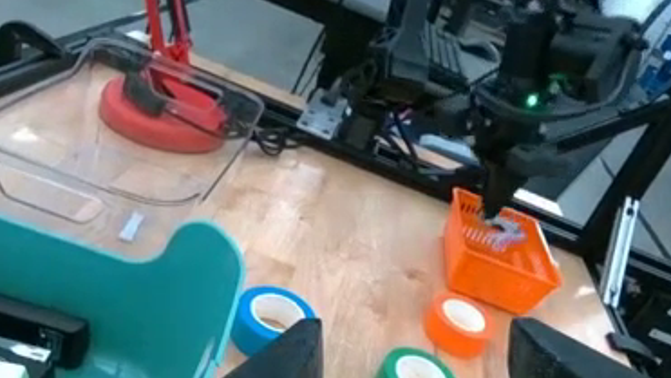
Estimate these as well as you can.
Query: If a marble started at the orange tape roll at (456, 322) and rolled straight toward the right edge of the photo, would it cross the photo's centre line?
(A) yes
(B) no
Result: (B) no
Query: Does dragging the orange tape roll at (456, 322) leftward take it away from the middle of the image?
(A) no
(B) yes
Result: (A) no
